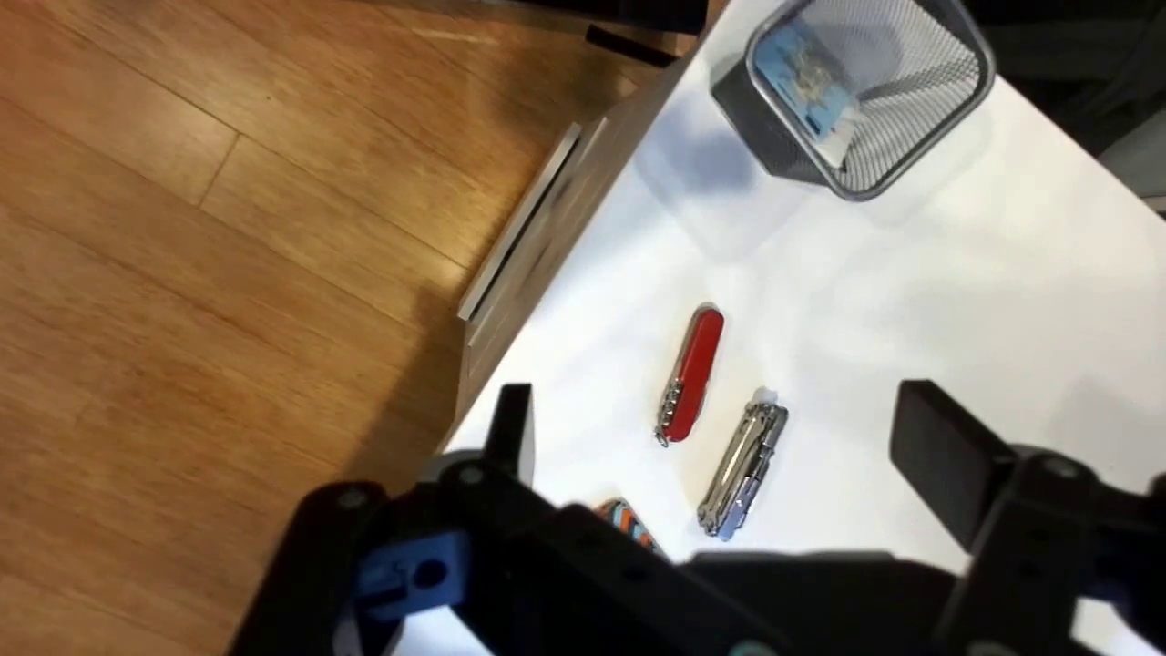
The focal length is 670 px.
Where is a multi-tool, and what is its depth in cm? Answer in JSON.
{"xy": [722, 511], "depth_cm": 44.3}
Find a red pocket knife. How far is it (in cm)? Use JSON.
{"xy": [681, 402], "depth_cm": 42.5}
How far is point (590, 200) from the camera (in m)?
0.472
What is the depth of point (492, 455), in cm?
12.3
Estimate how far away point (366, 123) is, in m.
1.164
